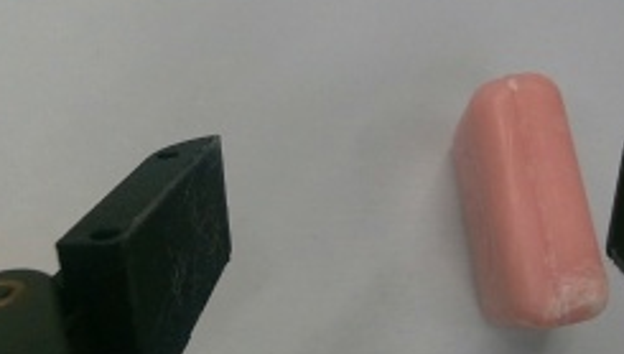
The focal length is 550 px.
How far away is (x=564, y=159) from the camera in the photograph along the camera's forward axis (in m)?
0.158

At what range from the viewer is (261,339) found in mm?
205

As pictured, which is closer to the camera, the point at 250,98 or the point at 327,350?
the point at 327,350

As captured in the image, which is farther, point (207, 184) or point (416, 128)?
point (416, 128)

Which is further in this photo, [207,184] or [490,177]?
[490,177]

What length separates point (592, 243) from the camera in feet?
0.494

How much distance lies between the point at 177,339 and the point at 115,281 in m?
0.018

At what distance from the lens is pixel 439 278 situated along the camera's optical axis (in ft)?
0.668

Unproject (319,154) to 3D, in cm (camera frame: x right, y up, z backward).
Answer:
(0.4, 0.9, -22.2)

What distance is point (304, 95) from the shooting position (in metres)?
0.229

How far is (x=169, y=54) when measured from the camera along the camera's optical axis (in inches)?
9.46

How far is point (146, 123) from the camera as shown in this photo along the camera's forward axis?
0.233 m

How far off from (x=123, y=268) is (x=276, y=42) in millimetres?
176

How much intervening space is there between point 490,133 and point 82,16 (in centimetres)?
18.1

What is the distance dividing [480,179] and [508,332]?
63 millimetres

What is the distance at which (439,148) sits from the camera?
0.712 ft

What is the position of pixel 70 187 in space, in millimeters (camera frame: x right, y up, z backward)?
(-93, -4, -229)

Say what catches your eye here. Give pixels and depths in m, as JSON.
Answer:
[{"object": "pink block", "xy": [531, 217], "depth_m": 0.155}]
